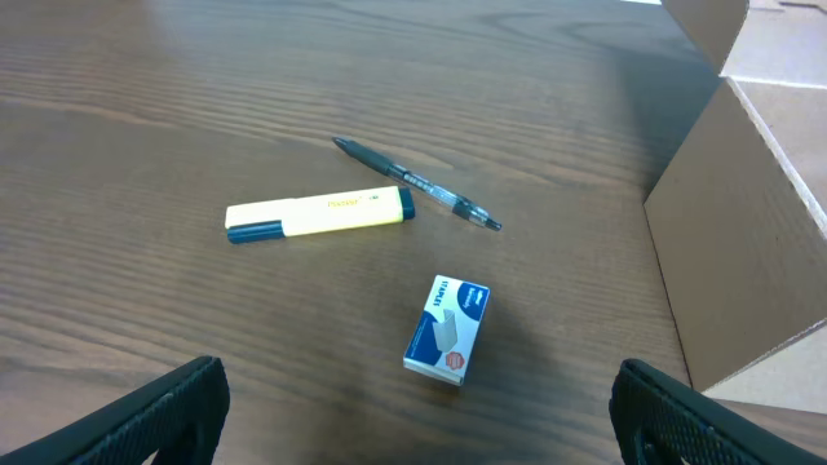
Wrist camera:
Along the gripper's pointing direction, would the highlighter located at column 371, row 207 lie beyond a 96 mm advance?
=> Yes.
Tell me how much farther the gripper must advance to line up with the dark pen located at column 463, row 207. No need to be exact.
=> About 7 in.
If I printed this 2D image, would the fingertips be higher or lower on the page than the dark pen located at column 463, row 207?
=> Lower.
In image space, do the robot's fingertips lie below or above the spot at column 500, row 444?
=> Above.
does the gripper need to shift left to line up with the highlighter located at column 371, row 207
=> Yes.
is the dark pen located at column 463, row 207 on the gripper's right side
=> Yes.
